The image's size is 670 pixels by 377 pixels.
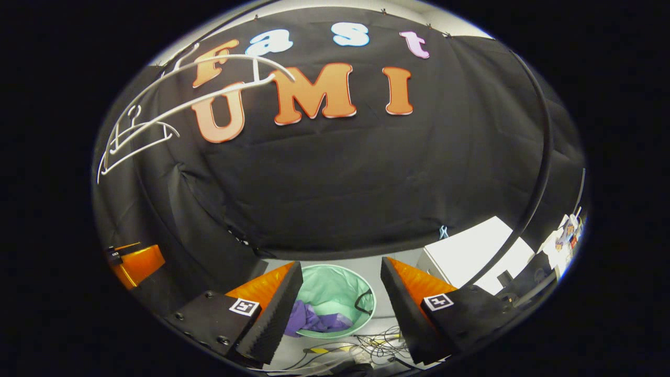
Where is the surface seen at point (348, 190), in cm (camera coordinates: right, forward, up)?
(6.1, 85.6, 1.1)

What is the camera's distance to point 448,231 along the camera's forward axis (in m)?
1.094

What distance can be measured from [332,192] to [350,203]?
0.423 feet

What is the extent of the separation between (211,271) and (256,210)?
56.9cm

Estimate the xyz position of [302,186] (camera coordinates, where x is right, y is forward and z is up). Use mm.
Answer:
(-170, 826, 34)

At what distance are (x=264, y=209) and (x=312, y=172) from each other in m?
0.393

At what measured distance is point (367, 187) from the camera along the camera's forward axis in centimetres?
85.1

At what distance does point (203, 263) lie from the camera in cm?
68.0

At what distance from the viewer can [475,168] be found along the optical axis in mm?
791

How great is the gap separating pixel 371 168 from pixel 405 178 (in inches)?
7.90

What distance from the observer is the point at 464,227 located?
1.115 m

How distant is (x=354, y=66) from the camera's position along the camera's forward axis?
19.59 inches

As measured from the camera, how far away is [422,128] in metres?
0.664

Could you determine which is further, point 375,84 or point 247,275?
point 247,275

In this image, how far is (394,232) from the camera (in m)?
1.070

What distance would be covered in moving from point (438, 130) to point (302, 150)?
2.200ft

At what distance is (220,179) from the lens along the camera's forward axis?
2.497 feet

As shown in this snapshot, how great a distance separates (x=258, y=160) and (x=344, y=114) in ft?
1.490

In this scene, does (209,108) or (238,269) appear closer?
(209,108)

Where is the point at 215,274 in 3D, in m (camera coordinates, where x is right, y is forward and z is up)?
(-0.772, 0.741, -0.593)

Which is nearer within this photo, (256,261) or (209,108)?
(209,108)
